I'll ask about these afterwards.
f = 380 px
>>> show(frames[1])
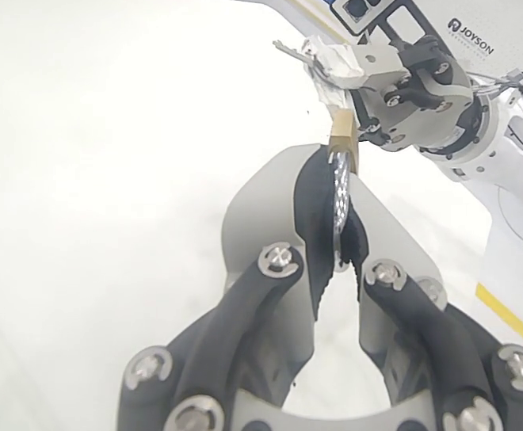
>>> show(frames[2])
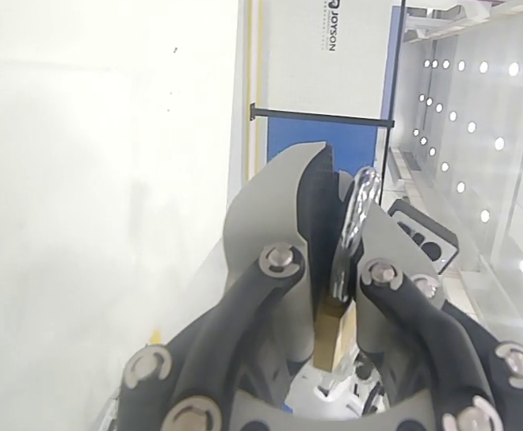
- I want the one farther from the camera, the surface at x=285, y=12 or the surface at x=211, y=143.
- The surface at x=285, y=12
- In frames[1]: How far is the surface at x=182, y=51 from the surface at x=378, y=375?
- 41.8 cm
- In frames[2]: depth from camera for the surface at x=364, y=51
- 267.8 cm
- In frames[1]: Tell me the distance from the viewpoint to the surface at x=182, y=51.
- 47.4 cm
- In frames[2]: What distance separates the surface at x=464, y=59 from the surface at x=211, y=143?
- 764.6 cm
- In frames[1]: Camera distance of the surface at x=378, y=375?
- 30.1 cm
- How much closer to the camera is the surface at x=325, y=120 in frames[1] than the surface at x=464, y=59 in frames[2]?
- 594.1 cm
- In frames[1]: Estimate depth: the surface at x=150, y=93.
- 39.7 cm
